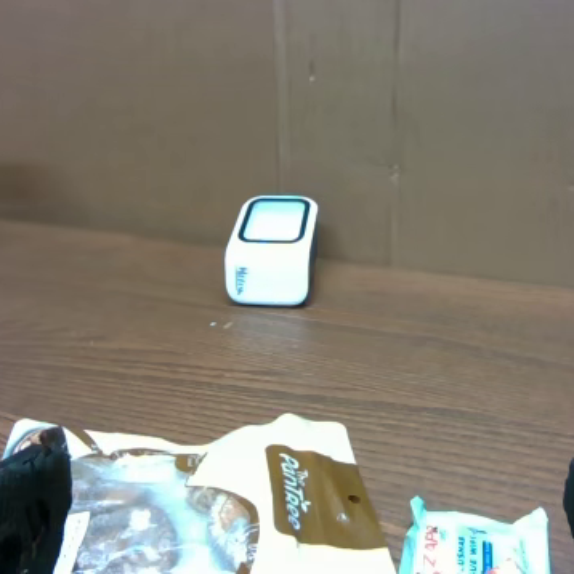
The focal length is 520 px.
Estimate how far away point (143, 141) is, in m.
0.718
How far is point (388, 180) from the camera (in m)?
0.606
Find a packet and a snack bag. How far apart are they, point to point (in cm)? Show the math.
Packet: at (457, 542), depth ≈ 26.0 cm
Snack bag: at (247, 504), depth ≈ 28.4 cm
Gap in the image plane ≈ 10.9 cm
Depth gap = 28.4 − 26.0 = 2.4 cm
Distance = √(gap in the image plane² + depth gap²) = √(10.9² + 2.4²) = 11.2 cm
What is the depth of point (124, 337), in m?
0.503
